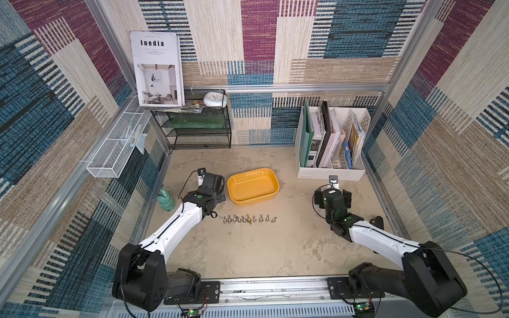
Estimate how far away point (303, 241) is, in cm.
87.2
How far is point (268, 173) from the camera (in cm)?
102.8
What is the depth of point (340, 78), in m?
0.949
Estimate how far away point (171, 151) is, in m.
1.227
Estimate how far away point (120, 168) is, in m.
0.696
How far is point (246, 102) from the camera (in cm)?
104.8
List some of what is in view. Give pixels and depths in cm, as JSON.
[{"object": "green spray bottle", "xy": [167, 203], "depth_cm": 92.9}, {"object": "green folder", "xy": [307, 135], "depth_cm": 84.9}, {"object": "white round clock", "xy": [210, 98], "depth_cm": 91.3}, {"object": "white file organizer box", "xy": [330, 141], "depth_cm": 88.1}, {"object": "black wire shelf rack", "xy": [182, 125], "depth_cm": 93.9}, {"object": "black binder", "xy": [324, 105], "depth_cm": 97.0}]
